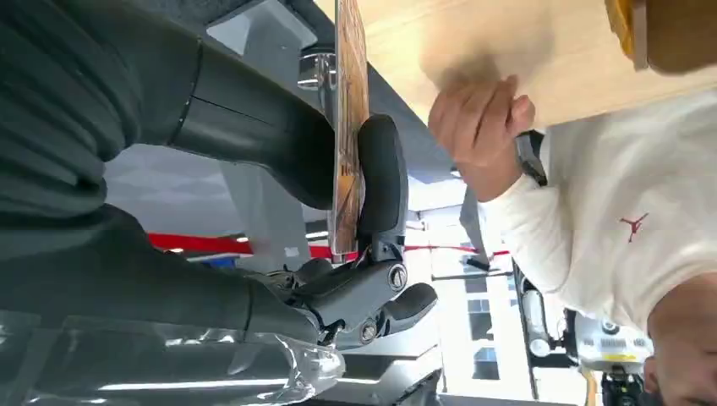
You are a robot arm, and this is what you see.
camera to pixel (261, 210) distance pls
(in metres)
Pixel (261, 210) sits about 1.135 metres away.
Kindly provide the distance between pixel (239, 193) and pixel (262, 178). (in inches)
About 3.8 inches apart.
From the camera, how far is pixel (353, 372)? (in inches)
181.9 inches, roughly.
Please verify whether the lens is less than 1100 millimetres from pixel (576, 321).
nope
